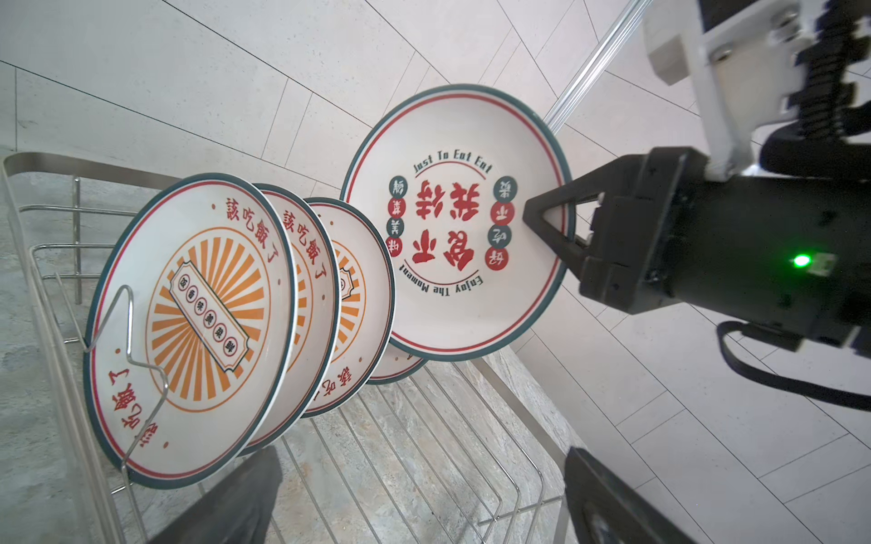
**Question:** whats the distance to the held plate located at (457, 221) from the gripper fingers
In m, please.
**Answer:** 0.192 meters

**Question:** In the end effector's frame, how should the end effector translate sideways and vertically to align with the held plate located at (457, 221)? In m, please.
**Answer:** right 0.033 meters; up 0.022 meters

